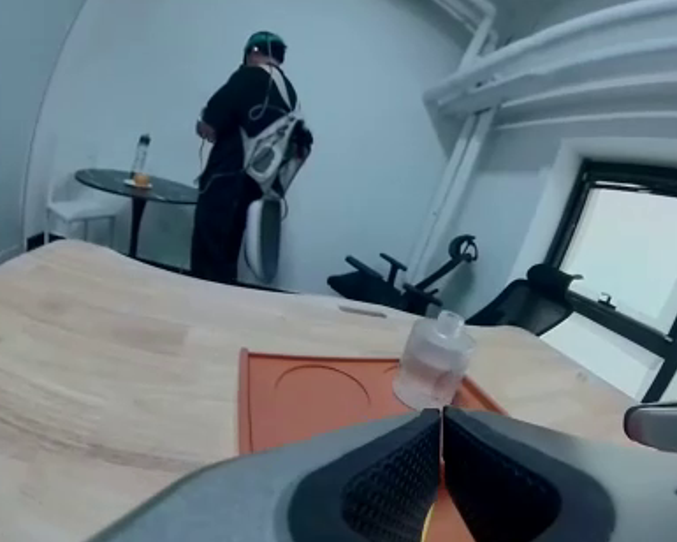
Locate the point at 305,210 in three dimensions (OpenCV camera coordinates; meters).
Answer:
(-0.249, -0.434, 1.973)

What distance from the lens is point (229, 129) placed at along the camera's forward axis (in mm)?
1098

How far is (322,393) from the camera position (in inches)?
8.75

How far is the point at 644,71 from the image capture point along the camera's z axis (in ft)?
1.50

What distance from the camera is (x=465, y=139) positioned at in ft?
5.44

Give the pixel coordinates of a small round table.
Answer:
(141, 187)

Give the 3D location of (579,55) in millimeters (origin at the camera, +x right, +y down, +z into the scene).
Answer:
(986, -1040, 686)

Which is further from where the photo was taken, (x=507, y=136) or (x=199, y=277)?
(x=507, y=136)

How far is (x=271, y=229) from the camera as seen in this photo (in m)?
1.38

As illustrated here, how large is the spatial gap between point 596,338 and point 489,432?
4.920 ft

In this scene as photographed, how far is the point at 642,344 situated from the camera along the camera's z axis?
65.5cm

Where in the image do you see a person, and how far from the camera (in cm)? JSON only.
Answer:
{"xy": [257, 161], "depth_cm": 112.8}

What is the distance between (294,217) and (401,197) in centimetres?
83.3

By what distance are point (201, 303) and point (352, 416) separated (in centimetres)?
34.9

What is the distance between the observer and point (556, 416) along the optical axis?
320 millimetres

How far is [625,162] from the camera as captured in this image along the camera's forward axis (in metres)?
0.84

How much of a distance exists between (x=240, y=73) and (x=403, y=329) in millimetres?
1186

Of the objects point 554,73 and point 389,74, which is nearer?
point 554,73

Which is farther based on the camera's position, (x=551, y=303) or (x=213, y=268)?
(x=213, y=268)
